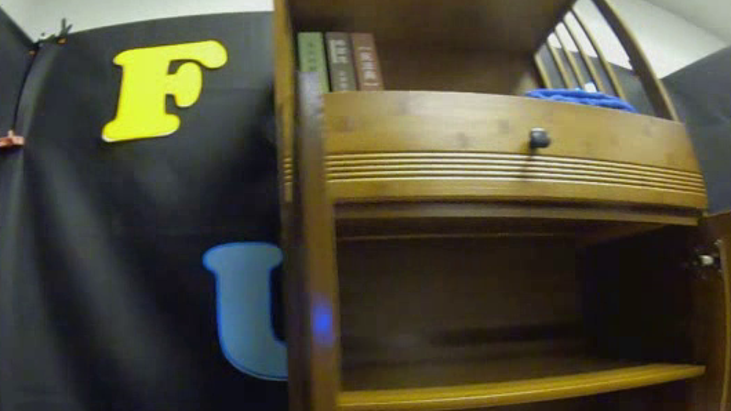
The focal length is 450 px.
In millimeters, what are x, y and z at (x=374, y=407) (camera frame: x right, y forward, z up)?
(15, 399, -227)

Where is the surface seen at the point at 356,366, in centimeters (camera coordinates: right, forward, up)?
(-1.0, 69.6, -30.4)

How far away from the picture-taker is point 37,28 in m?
1.000

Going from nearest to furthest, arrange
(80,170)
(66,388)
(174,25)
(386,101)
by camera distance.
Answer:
1. (386,101)
2. (66,388)
3. (80,170)
4. (174,25)

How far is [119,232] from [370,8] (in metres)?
0.758

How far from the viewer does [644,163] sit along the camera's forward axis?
0.501 meters

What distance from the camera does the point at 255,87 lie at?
39.23 inches

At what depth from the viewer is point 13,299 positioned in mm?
690

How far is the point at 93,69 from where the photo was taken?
0.949 metres

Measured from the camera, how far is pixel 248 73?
3.317 feet

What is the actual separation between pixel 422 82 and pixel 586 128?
0.524m

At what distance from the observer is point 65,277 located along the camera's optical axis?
0.764 m

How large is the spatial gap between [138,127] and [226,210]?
322 mm

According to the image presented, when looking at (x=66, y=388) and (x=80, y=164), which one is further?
(x=80, y=164)

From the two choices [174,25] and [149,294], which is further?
[174,25]

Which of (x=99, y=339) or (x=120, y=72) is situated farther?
(x=120, y=72)

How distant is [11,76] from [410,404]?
118.1 centimetres

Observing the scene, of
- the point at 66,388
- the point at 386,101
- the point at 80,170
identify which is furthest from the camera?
the point at 80,170

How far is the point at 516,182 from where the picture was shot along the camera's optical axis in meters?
0.482

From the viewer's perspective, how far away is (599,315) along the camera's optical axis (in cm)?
76.6

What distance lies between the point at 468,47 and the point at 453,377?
85.8 centimetres

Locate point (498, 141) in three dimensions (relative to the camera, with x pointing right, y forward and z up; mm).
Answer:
(156, 500, 91)

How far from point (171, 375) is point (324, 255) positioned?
793 mm
